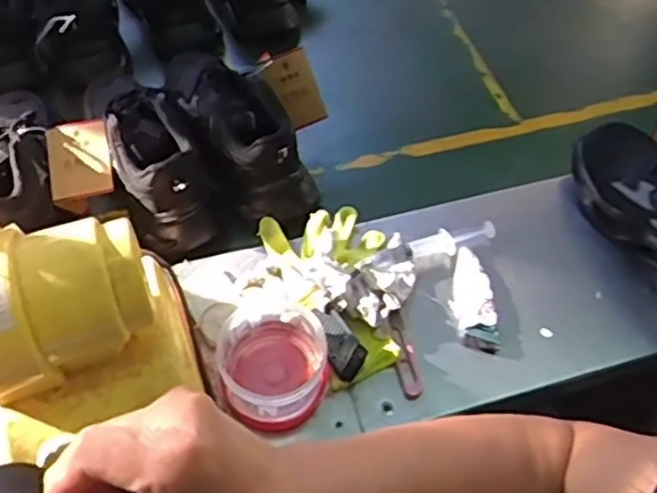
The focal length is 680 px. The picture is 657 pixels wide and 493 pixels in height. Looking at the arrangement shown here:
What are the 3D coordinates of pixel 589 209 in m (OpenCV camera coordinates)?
(0.301, -0.043, 0.788)

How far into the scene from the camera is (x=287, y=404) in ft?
2.053

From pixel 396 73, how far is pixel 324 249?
43.1cm

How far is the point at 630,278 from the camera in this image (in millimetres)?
765

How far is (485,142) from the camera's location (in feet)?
2.868

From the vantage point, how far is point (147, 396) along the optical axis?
1.946 ft

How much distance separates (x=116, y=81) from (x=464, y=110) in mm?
499

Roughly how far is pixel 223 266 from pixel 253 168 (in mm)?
116

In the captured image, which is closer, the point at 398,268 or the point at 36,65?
the point at 398,268

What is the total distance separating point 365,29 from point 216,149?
44.0cm

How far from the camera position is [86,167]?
0.792 meters

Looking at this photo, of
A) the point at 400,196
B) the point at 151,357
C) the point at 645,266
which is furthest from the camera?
the point at 400,196

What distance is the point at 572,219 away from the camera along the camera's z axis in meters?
0.797

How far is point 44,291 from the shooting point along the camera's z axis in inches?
20.41

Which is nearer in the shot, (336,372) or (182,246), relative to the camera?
(336,372)

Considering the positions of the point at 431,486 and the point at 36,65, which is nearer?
the point at 431,486

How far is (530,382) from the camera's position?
2.262 ft

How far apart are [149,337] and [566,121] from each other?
23.55 inches

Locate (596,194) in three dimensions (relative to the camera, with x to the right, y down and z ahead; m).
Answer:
(0.302, -0.059, 0.768)

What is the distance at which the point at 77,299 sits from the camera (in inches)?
20.65

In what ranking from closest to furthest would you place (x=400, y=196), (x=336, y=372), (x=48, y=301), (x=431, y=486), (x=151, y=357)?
1. (x=431, y=486)
2. (x=48, y=301)
3. (x=151, y=357)
4. (x=336, y=372)
5. (x=400, y=196)

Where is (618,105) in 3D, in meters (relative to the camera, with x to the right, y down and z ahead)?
(0.367, -0.178, 0.854)

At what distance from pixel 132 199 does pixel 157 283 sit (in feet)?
0.569
